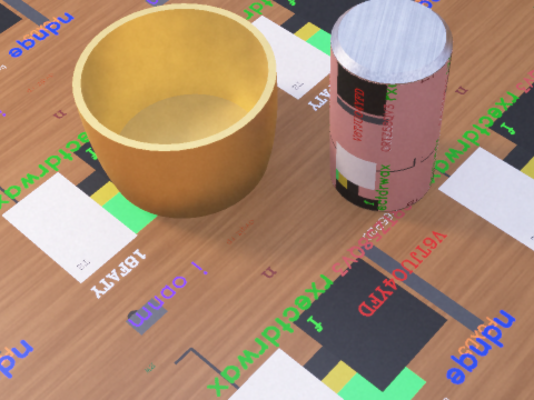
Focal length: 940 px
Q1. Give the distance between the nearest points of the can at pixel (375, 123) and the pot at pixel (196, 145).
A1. 3 cm.

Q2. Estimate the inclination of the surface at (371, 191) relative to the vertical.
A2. 0°.

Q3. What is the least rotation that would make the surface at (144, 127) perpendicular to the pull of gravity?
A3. 0°.

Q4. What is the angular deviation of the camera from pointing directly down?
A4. 37°.

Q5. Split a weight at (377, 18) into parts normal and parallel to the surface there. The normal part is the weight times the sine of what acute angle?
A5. 90°.

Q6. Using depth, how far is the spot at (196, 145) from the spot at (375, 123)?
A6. 10 cm.

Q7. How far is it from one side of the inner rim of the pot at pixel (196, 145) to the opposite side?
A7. 11 cm.

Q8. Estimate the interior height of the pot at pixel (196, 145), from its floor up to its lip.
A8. 7 cm.

